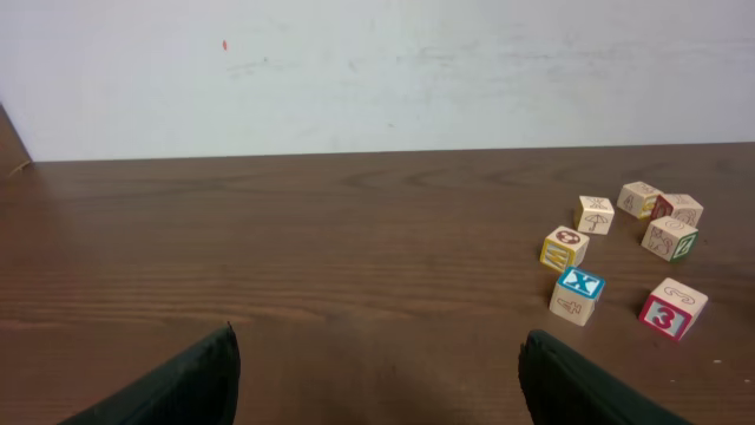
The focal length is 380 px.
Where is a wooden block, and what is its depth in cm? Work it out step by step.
Location: (669, 240)
Edge pixels: (661, 255), (678, 221)
Span in the image = sqrt((678 - 661)^2 + (255 - 221)^2) = 38 px
True span ≈ 3.7 cm
Distance = focal length * true span / span in the image = 380 * 3.7 / 38 = 37.0 cm
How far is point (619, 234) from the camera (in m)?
0.407
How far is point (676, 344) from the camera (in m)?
0.288
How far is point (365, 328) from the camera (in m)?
0.309
